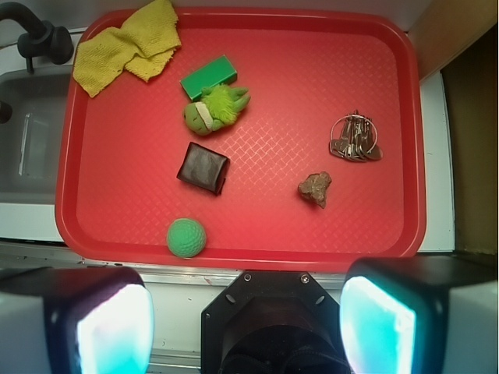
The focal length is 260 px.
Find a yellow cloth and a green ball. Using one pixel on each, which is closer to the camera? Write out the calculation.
Yellow cloth: at (126, 46), depth ≈ 29.6 cm
Green ball: at (185, 238), depth ≈ 23.8 cm
Comparison: 23.8 < 29.6
Answer: green ball
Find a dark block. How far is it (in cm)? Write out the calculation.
Location: (203, 167)
Edges: (184, 160), (224, 177)
Size in the image = √((224 - 184)² + (177 - 160)²) = 43 px
Real size ≈ 4.6 cm
Depth = focal length · real size / size in the image = 260 · 4.6 / 43 = 27.8 cm
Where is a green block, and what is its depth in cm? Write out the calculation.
Location: (208, 76)
Edges: (185, 90), (233, 65)
Size in the image = √((233 - 185)² + (90 - 65)²) = 54 px
Real size ≈ 6.0 cm
Depth = focal length · real size / size in the image = 260 · 6.0 / 54 = 28.9 cm
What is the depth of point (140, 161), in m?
0.291
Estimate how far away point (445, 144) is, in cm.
28.6
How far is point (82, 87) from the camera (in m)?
0.298
